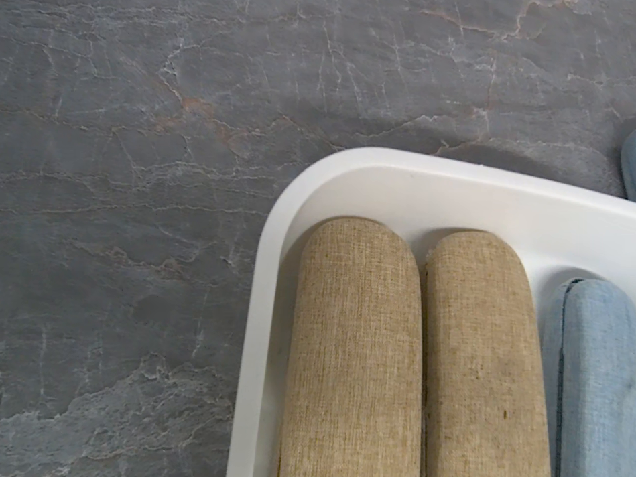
[request] Guess how far point (62, 325) is from the lens. In centimeters, please. Answer in JSON.
[reply] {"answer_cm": 20.7}
[request] How much distance lies between point (508, 166) and point (140, 337), point to point? In centimeters, please. Answer in JSON.
[reply] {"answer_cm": 23.7}
[request] In this photo, does point (64, 124) lie less than 9 cm from the point the shot was taken from? Answer in JSON.
[reply] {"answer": false}
[request] Next, the distance between point (62, 325) and point (580, 102). In centimeters, please. Answer in JSON.
[reply] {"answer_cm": 35.3}
[request] Please report the distance between the lens and point (634, 339). In centimeters, please. Answer in JSON.
[reply] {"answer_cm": 23.1}
[request] am i right that point (508, 166) is further from camera than point (140, 337)
Answer in JSON.
[reply] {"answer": true}
[request] Looking at this photo, what's the depth of point (580, 102)? In centimeters, please. Answer in JSON.
[reply] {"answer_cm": 32.2}
[request] Please tell me the depth of point (186, 339) as seen from the camera. In centimeters, please. Answer in JSON.
[reply] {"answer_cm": 21.6}
